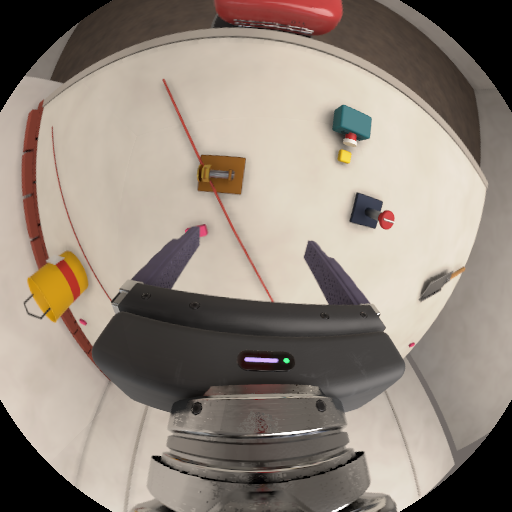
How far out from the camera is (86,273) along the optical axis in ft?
1.513

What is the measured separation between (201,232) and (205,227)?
0.015 meters

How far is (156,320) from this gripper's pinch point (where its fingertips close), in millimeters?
159

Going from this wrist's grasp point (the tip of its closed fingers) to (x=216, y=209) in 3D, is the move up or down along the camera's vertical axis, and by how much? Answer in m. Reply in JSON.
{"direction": "up", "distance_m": 0.091}

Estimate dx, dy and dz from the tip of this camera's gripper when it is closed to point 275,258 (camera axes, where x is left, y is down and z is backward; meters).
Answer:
(-0.052, 0.023, -0.241)

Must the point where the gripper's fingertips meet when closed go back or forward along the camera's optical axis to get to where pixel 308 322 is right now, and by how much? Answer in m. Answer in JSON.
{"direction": "back", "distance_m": 0.138}

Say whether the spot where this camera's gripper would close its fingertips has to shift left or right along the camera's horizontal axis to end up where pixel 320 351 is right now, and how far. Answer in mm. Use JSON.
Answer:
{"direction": "right", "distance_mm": 26}

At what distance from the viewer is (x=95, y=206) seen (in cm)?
36.1

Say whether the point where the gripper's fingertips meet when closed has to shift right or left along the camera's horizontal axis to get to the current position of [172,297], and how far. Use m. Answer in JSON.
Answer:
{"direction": "left", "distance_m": 0.035}

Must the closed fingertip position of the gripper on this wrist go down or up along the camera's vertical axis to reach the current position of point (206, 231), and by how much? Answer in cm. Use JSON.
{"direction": "up", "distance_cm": 4.1}

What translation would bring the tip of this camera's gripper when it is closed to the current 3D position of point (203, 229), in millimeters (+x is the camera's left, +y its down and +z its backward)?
(118, -45, -182)

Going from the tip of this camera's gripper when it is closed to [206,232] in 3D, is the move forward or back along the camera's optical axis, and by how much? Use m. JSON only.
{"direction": "forward", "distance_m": 0.190}

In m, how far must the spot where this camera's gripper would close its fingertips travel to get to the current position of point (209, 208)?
0.229

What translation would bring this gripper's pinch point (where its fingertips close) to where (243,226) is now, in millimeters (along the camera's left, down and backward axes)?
(27, -53, -203)

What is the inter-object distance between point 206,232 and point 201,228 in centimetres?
1.6

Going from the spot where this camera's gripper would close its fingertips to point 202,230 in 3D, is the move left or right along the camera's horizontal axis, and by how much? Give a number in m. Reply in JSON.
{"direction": "left", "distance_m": 0.120}

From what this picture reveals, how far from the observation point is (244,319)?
6.8 cm

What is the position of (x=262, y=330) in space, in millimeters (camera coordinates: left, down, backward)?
(-2, 29, -64)

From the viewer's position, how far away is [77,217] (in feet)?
1.205
